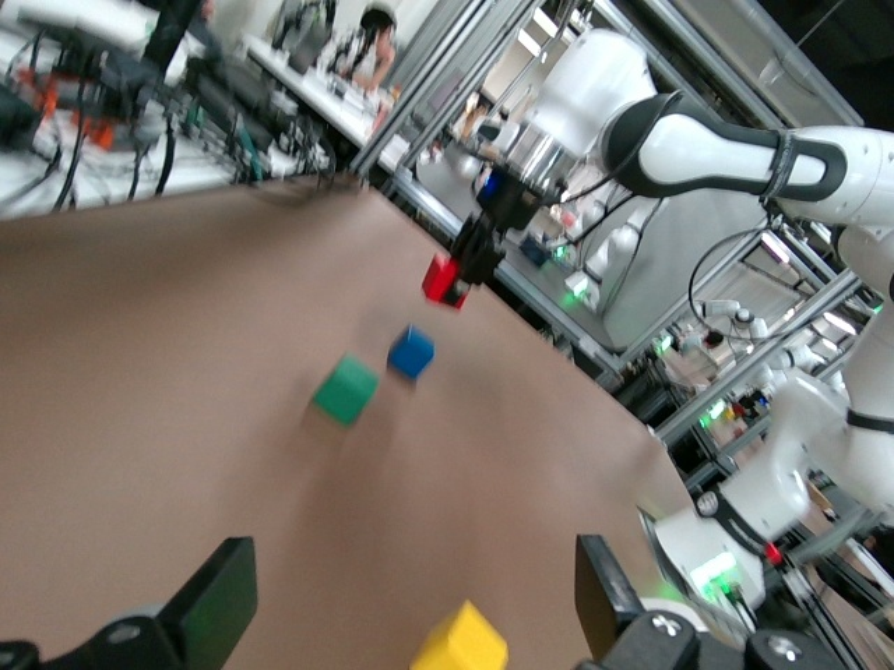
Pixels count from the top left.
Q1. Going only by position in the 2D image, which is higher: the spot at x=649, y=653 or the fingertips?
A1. the fingertips

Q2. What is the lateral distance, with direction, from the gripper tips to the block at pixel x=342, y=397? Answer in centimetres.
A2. left: 10.7 centimetres

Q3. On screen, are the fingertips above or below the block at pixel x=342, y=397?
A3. below

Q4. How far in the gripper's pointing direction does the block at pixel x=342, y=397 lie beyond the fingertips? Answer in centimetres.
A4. roughly 41.4 centimetres

